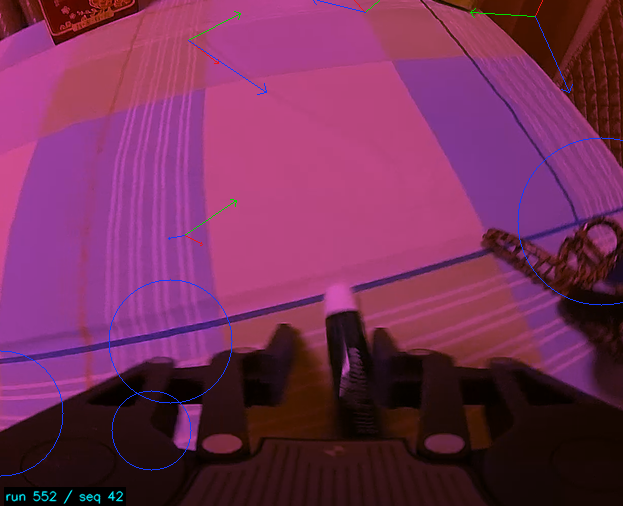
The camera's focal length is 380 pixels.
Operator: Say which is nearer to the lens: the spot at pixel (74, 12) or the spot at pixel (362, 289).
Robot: The spot at pixel (362, 289)
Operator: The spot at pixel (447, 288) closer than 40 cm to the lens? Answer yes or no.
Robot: Yes
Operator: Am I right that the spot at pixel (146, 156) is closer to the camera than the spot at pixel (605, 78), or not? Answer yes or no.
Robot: Yes
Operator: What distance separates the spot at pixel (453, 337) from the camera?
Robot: Roughly 17.3 cm
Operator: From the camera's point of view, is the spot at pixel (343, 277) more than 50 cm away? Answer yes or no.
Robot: No
